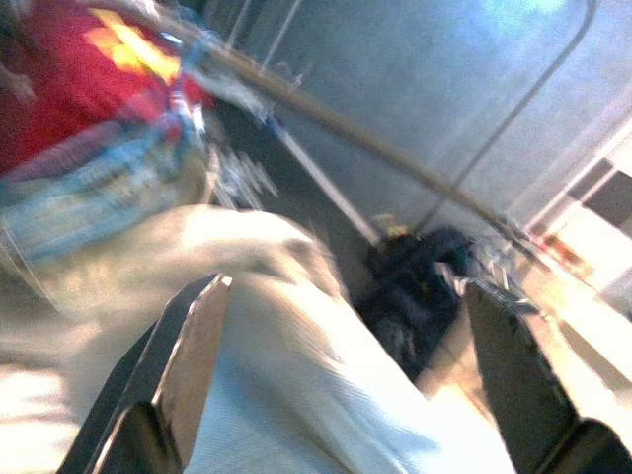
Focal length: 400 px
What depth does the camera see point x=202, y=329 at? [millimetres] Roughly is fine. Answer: 88
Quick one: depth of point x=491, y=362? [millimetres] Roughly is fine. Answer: 92
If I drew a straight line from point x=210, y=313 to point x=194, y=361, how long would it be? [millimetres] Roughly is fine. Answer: 15
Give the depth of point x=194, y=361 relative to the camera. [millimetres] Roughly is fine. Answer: 81
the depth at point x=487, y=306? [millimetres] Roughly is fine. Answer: 98
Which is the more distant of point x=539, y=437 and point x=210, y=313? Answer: point x=210, y=313
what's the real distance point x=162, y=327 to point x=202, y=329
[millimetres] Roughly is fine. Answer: 10
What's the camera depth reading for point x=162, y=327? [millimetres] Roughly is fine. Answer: 80
